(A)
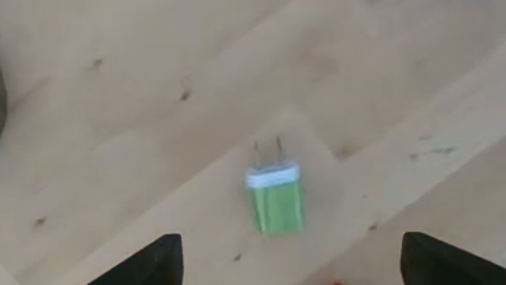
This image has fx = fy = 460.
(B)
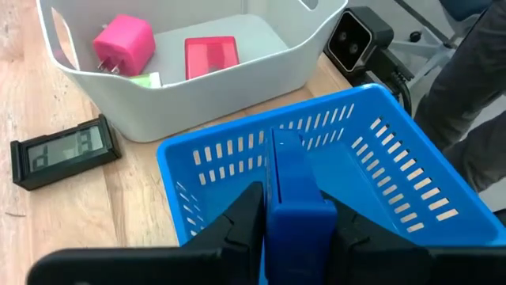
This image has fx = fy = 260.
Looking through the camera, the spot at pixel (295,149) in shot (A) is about 0.26 meters away.
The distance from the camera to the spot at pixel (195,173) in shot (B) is 0.16 meters.
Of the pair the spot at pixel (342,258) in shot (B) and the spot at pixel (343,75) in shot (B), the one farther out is the spot at pixel (343,75) in shot (B).
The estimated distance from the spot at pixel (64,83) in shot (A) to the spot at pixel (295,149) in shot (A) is 0.13 meters.
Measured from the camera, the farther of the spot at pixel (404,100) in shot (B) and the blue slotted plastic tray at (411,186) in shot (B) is the spot at pixel (404,100) in shot (B).
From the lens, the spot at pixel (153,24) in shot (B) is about 0.25 meters away.
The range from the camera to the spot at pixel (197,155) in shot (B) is 0.16 meters.
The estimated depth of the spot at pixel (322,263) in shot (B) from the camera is 0.07 meters.
